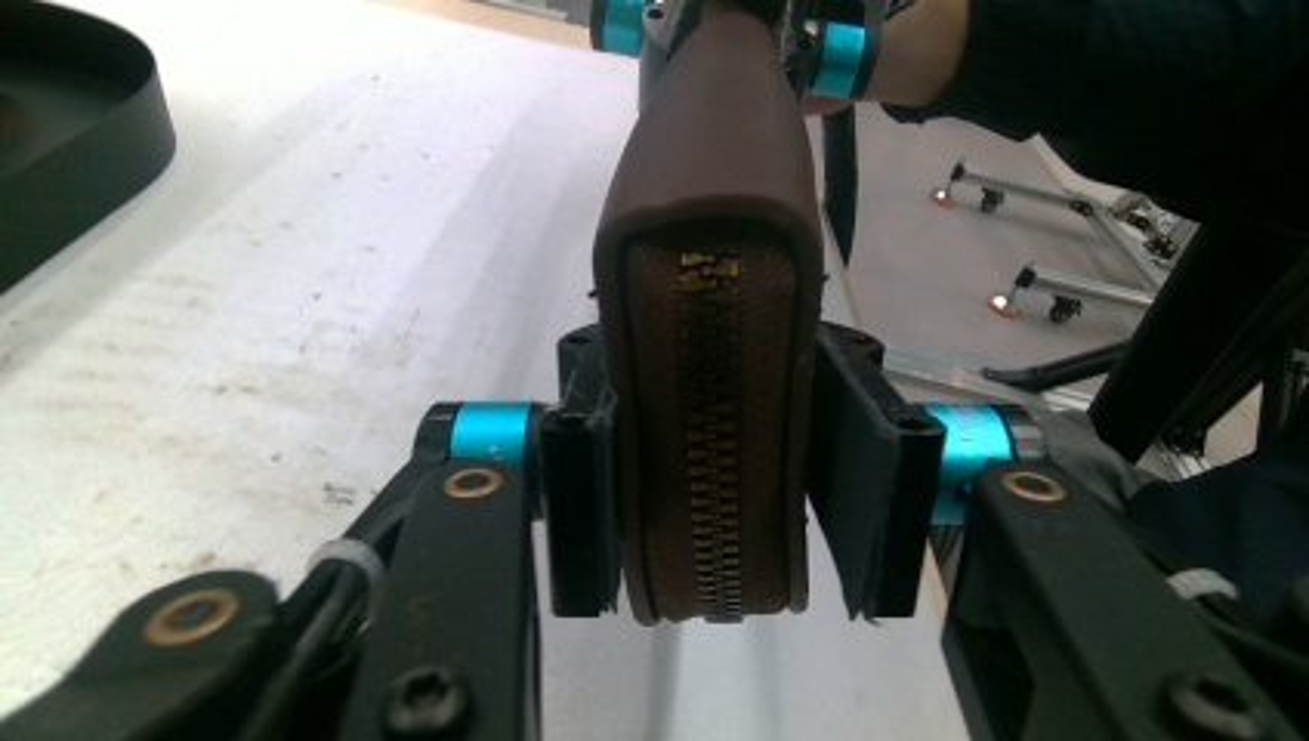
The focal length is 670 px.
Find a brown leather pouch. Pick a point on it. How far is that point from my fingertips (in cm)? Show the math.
Where the fingertips would meet: pixel (712, 415), depth ~ 11.4 cm
Brown leather pouch: pixel (705, 239), depth ~ 7.6 cm
Ahead = object depth - fingertip depth = 7.6 - 11.4 = -3.8 cm
Right of the fingertips ~ -0.4 cm
Down from the fingertips ~ -2.2 cm
Straight-line distance = sqrt(ahead**2 + right**2 + down**2) = sqrt((-3.8)**2 + (-0.4)**2 + (-2.2)**2) = 4.4 cm
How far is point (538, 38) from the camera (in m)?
0.462
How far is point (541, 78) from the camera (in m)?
0.401
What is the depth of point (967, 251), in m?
1.744
